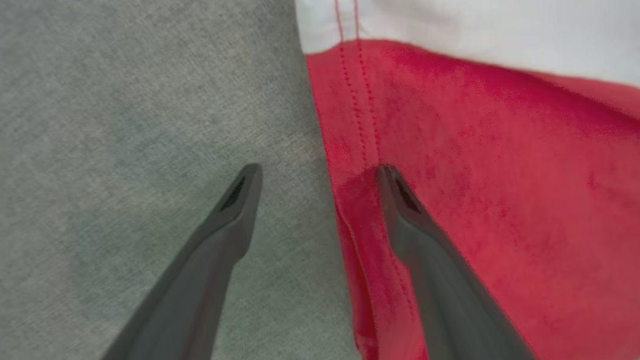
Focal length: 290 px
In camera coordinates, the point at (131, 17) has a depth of 9.0 cm.
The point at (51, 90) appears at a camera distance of 9.0 cm.
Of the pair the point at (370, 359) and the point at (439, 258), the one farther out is the point at (370, 359).
